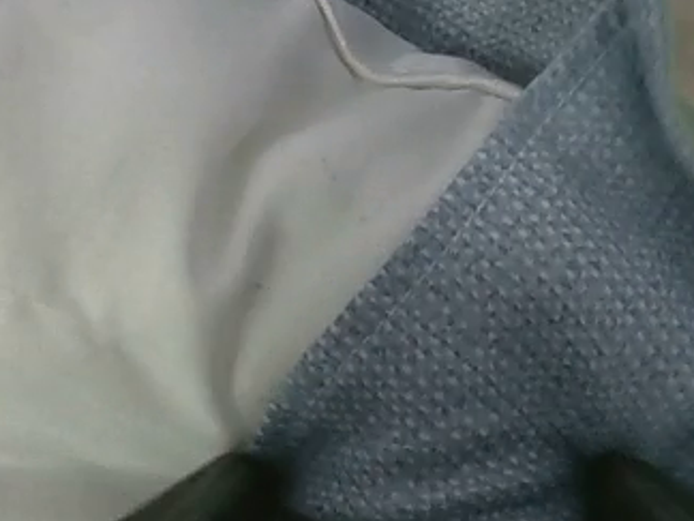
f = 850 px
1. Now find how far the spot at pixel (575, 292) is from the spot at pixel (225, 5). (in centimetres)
roughly 7.6 cm
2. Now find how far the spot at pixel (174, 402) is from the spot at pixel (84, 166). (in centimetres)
roughly 4.2 cm
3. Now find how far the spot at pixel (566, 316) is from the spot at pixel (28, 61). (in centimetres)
roughly 9.9 cm
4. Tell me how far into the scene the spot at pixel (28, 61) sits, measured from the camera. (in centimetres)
roughly 15.2 cm
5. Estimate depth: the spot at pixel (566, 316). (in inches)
roughly 4.8 in
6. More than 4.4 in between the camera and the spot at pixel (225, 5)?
yep
